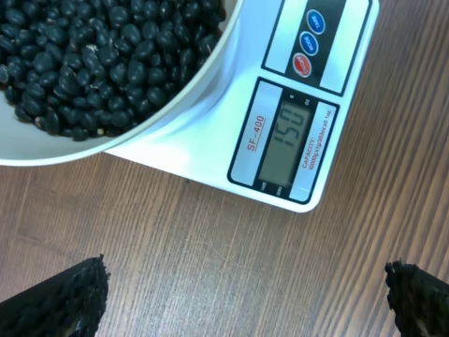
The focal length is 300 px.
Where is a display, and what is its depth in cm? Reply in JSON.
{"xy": [284, 149], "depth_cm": 19.1}
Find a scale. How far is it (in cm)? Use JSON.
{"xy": [249, 144], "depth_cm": 18.8}
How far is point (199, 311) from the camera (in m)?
0.211
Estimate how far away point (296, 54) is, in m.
0.189
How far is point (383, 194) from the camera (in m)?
0.209
